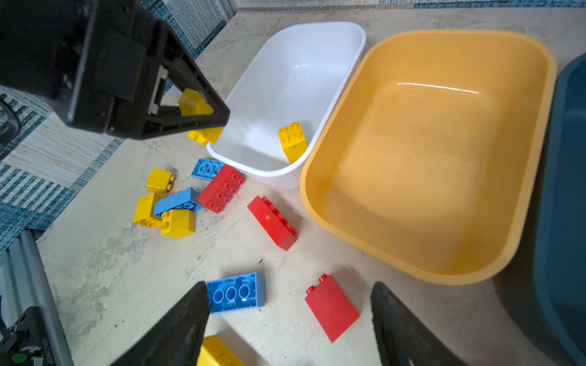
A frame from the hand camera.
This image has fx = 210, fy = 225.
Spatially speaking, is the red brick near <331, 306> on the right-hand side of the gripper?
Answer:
Yes.
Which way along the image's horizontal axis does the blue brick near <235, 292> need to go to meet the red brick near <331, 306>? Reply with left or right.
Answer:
right
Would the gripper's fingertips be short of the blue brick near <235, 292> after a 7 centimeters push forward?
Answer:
Yes.
